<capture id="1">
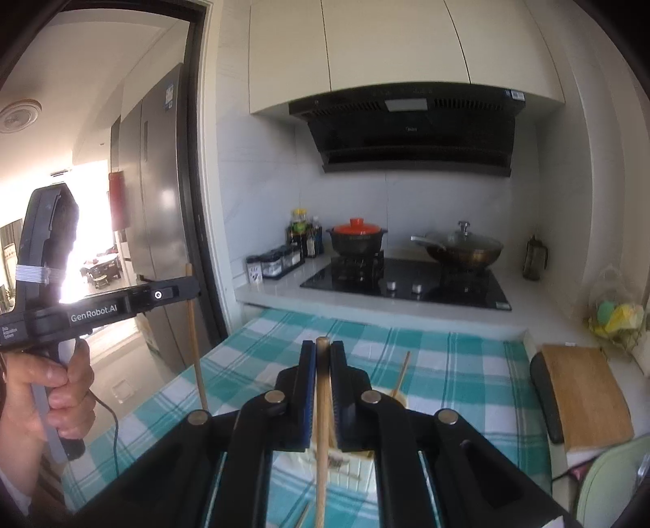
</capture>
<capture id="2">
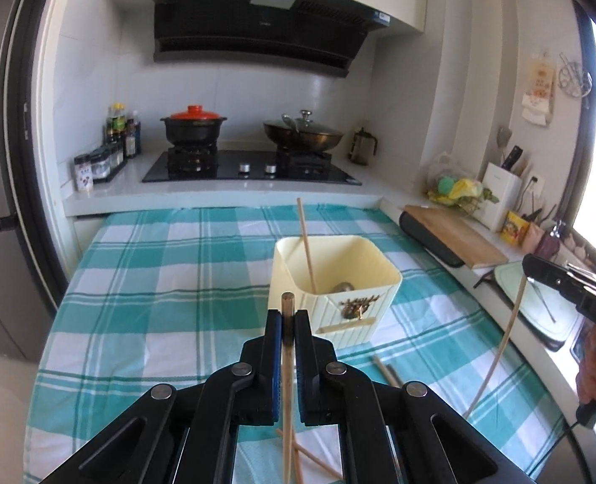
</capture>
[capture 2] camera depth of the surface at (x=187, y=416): 2.3 inches
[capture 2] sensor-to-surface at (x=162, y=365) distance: 11.3 inches
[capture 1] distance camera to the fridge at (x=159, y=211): 37.8 inches
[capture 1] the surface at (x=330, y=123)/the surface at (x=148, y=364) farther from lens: The surface at (x=148, y=364)
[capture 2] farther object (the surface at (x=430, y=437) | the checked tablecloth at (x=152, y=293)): The checked tablecloth at (x=152, y=293)
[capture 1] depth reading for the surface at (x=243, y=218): 37.5 inches
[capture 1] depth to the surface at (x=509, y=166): 29.2 inches
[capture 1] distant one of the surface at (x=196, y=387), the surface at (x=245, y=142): The surface at (x=245, y=142)
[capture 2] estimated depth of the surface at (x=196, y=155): 32.9 inches
